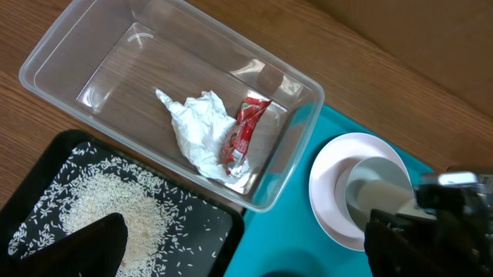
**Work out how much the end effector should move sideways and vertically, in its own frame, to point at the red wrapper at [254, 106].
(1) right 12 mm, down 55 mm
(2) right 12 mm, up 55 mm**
(1)

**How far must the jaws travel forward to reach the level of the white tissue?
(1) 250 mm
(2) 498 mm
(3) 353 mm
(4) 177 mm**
(1)

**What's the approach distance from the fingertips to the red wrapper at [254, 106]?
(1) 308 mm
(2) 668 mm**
(1)

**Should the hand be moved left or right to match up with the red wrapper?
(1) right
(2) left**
(1)

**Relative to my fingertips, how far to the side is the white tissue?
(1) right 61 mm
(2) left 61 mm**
(2)

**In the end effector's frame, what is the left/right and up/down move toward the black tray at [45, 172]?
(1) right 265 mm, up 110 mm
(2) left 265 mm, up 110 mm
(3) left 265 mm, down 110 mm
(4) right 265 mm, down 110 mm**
(3)

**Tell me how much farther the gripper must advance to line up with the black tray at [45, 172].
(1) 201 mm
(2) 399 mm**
(1)

